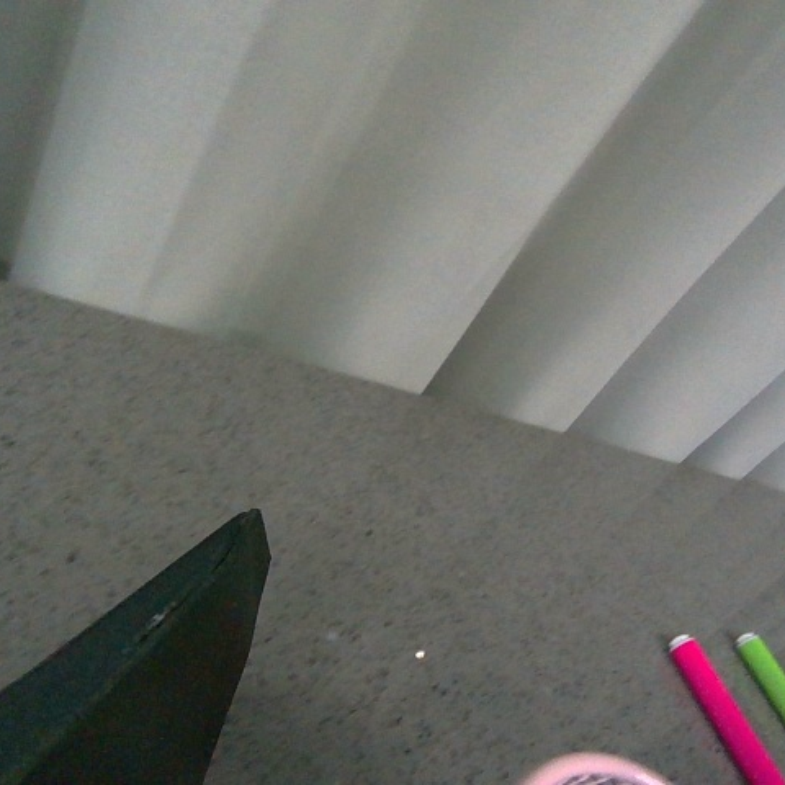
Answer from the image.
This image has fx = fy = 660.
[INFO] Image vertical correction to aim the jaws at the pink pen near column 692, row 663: Down.
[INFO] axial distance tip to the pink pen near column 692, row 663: 17.1cm.
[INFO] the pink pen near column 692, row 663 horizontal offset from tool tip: 12.2cm to the right.
